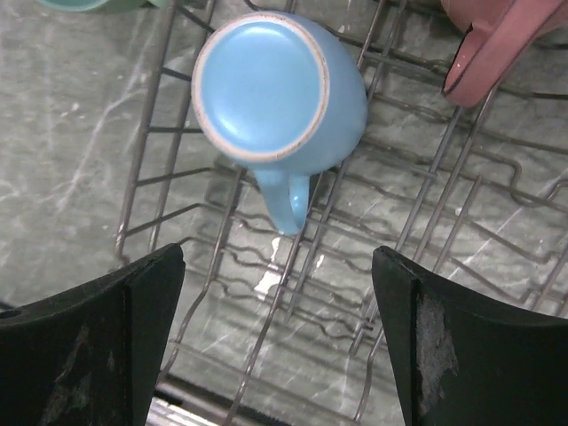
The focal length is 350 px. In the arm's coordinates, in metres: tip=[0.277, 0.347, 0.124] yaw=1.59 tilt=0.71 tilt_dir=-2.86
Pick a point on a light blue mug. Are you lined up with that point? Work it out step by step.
Light blue mug: pixel (279, 88)
Going straight down, the gripper lands at: (321, 203)
Offset right in the image: about -0.002 m
Offset up in the image: about 0.066 m
Image right, in the arm's axes = (cos(yaw), sin(yaw)) = (cos(1.59), sin(1.59)) = (-0.019, 1.000)
Image up, in the arm's axes = (-sin(yaw), cos(yaw)) = (-1.000, -0.019)
Move = offset right * image right + offset up * image up = -0.002 * (-0.019, 1.000) + 0.066 * (-1.000, -0.019) = (-0.066, -0.003) m
Target = tip + move = (0.277, 0.347) + (-0.066, -0.003) = (0.211, 0.344) m
Distance to move = sqrt((-0.066)^2 + (-0.003)^2) = 0.066 m
Lined up (within 0.02 m)? 0.066 >= 0.02, so no
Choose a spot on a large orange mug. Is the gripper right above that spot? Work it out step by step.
Large orange mug: pixel (500, 28)
Going straight down, the gripper lands at: (321, 203)
Offset right in the image: about 0.084 m
Offset up in the image: about 0.090 m
Image right, in the arm's axes = (cos(yaw), sin(yaw)) = (cos(1.59), sin(1.59)) = (-0.019, 1.000)
Image up, in the arm's axes = (-sin(yaw), cos(yaw)) = (-1.000, -0.019)
Move = offset right * image right + offset up * image up = 0.084 * (-0.019, 1.000) + 0.090 * (-1.000, -0.019) = (-0.092, 0.082) m
Target = tip + move = (0.277, 0.347) + (-0.092, 0.082) = (0.185, 0.429) m
Distance to move = sqrt((-0.092)^2 + 0.082^2) = 0.123 m
Lined up (within 0.02 m)? 0.123 >= 0.02, so no
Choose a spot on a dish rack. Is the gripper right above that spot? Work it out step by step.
Dish rack: pixel (456, 186)
Going straight down, the gripper lands at: (321, 203)
Offset right in the image: about 0.093 m
Offset up in the image: about 0.014 m
Image right, in the arm's axes = (cos(yaw), sin(yaw)) = (cos(1.59), sin(1.59)) = (-0.019, 1.000)
Image up, in the arm's axes = (-sin(yaw), cos(yaw)) = (-1.000, -0.019)
Move = offset right * image right + offset up * image up = 0.093 * (-0.019, 1.000) + 0.014 * (-1.000, -0.019) = (-0.016, 0.093) m
Target = tip + move = (0.277, 0.347) + (-0.016, 0.093) = (0.261, 0.440) m
Distance to move = sqrt((-0.016)^2 + 0.093^2) = 0.094 m
Lined up (within 0.02 m)? 0.094 >= 0.02, so no
